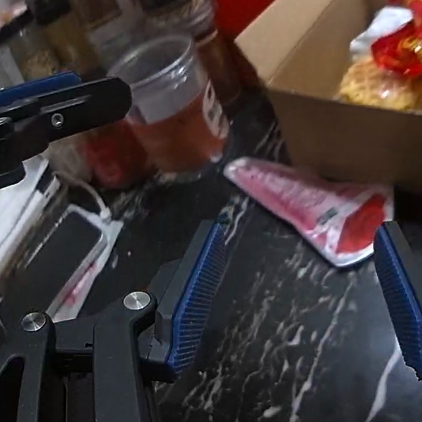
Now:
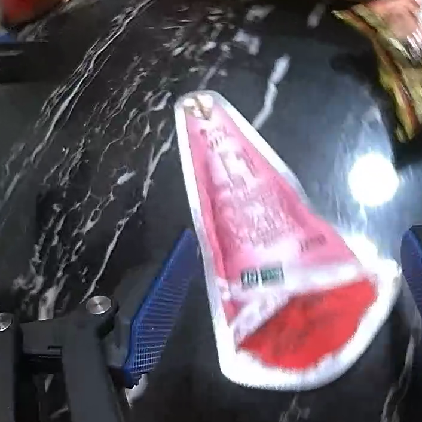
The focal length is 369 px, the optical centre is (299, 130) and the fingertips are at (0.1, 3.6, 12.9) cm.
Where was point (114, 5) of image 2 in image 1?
[218, 188]
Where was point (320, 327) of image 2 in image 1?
out of view
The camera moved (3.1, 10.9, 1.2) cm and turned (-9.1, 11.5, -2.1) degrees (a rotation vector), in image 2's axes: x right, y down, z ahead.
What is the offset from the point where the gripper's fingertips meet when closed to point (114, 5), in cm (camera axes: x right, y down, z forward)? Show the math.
Match in image 1: (218, 188)
Lens distortion: too large to triangulate
Depth ≈ 28.0 cm
Right of the camera ≈ -16.1 cm
Down from the camera ≈ -10.9 cm
From the fingertips = (right, down, depth) - fingertips = (-16.1, -10.9, 28.0) - (0.1, 3.6, 12.9) = (-16.2, -14.5, 15.1) cm
Between the fingers? no
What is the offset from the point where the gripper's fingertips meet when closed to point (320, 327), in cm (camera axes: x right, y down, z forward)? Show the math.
Match in image 1: out of view, so can't triangulate
Depth ≈ 11.8 cm
Right of the camera ≈ 0.8 cm
Down from the camera ≈ 7.0 cm
From the fingertips = (right, down, depth) - fingertips = (0.8, 7.0, 11.8) - (0.1, 3.6, 12.9) = (0.7, 3.4, -1.1) cm
Between the fingers? no
